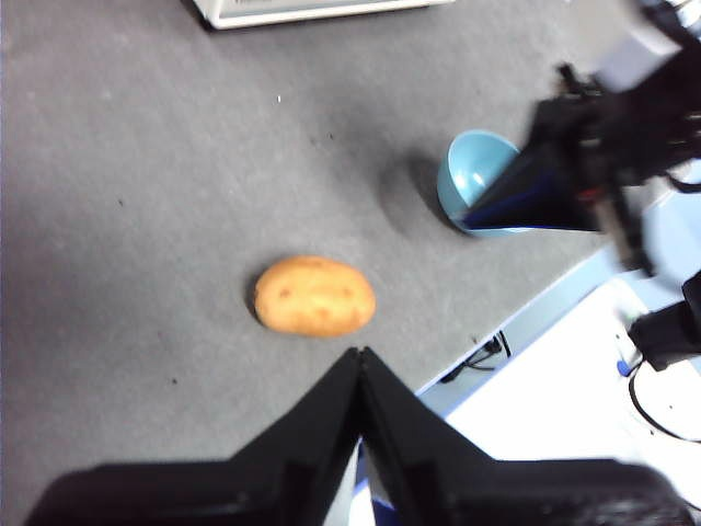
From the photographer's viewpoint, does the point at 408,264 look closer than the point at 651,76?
No

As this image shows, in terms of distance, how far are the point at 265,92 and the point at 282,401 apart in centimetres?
29.9

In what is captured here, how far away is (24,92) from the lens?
0.389 meters

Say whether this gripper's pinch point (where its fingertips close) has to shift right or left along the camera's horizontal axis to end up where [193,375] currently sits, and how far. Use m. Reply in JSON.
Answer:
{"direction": "left", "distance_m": 0.119}

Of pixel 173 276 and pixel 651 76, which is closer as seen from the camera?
pixel 651 76

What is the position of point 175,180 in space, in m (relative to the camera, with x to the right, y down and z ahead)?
(-0.151, -0.069, 0.414)

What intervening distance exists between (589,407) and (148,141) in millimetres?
479

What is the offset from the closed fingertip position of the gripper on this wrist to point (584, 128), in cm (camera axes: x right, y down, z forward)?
(13.7, -11.3, 18.3)

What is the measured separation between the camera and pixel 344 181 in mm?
489

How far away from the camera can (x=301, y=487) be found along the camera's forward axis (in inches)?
2.57

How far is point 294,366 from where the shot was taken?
0.392 meters

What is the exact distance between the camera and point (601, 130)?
0.299m

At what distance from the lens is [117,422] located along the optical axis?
1.066 ft

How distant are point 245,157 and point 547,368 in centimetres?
35.5

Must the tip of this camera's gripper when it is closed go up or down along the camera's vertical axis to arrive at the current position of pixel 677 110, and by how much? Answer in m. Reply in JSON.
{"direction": "up", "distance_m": 0.115}

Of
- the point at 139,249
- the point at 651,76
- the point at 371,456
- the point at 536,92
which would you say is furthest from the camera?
the point at 536,92

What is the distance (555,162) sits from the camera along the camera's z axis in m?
0.316

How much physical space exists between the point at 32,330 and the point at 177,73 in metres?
0.259

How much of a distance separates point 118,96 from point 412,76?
0.331 m

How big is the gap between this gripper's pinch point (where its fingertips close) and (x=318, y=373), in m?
0.283

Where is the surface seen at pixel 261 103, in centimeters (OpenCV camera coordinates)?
(-9.4, -15.6, 48.4)

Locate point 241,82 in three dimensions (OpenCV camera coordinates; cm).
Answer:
(-11.4, -17.6, 48.4)

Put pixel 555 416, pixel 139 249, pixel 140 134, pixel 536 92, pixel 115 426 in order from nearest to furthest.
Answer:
pixel 115 426
pixel 139 249
pixel 140 134
pixel 555 416
pixel 536 92

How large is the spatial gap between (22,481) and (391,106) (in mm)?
470

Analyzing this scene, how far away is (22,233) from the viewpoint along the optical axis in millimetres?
347

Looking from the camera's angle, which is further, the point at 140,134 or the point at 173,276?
the point at 140,134

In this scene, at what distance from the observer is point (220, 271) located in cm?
39.8
